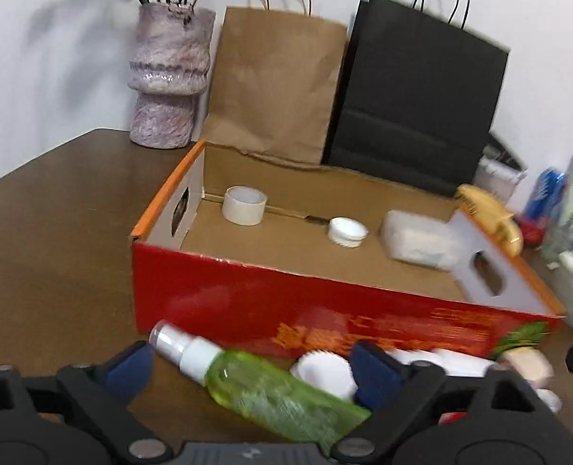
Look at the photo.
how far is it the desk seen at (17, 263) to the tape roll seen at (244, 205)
9.0 inches
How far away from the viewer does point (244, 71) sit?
21.4 inches
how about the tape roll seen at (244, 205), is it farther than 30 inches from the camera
nope
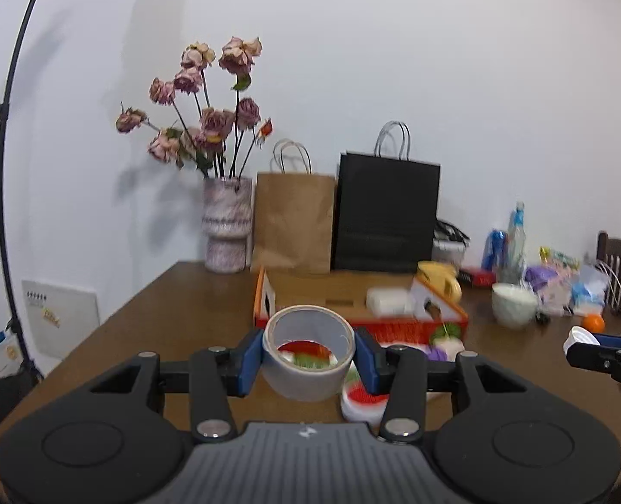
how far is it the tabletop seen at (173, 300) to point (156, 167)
18.3 inches
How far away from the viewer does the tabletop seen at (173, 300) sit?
23.2 inches
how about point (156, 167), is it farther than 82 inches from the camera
nope
